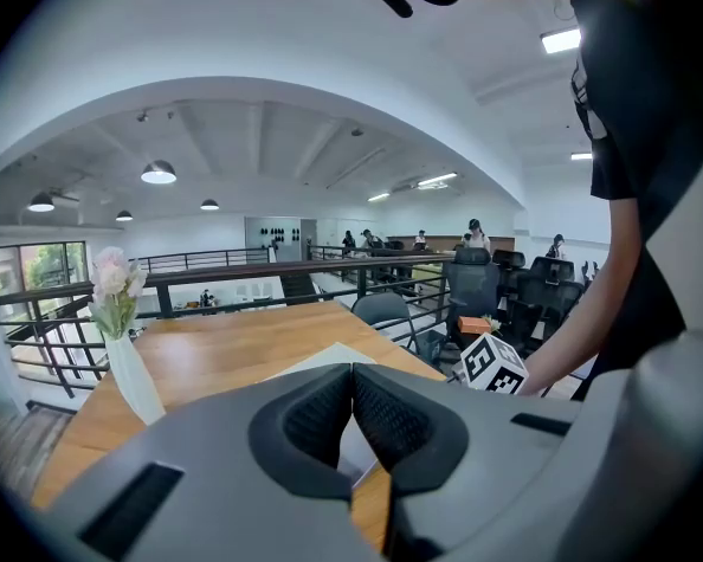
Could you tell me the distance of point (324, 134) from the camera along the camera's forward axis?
3.483m

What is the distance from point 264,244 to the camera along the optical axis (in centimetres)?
583.3

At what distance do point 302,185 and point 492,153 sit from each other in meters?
5.830

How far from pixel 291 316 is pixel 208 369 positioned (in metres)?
0.467

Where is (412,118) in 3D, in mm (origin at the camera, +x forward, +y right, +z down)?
(1319, 592, -1570)

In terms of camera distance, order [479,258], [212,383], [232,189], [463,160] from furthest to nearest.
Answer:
[232,189], [463,160], [479,258], [212,383]

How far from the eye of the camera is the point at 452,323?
1487 mm

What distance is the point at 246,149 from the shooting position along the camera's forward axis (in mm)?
3855

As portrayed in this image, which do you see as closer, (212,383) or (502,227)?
(212,383)

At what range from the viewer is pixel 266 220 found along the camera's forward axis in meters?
5.743

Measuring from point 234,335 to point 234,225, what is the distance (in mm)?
6211

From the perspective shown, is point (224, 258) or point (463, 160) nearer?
point (463, 160)

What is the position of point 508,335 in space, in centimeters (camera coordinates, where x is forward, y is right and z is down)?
(127.1, 140.8, 49.5)

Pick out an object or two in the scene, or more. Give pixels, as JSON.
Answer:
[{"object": "box", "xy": [328, 362]}]

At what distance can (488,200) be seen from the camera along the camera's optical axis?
4.218 metres

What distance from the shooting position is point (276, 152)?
4.288 m

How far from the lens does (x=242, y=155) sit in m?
4.089

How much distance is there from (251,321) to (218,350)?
9.92 inches
